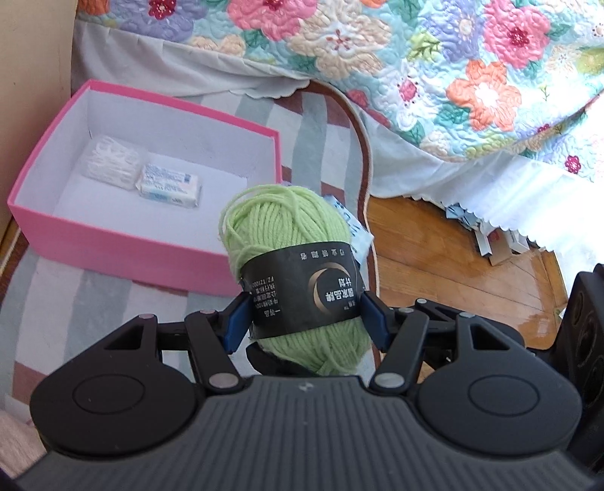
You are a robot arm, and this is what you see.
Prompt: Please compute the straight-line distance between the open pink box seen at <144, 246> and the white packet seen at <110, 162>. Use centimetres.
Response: 17.7 centimetres.

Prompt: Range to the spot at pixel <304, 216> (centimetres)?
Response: 14.5 centimetres.

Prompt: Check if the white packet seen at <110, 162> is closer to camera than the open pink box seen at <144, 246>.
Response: Nope.

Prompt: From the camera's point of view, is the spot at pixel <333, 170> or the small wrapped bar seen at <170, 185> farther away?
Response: The spot at pixel <333, 170>.

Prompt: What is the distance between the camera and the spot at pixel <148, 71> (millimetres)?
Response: 366 millimetres.

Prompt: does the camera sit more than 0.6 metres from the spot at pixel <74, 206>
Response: Nope.

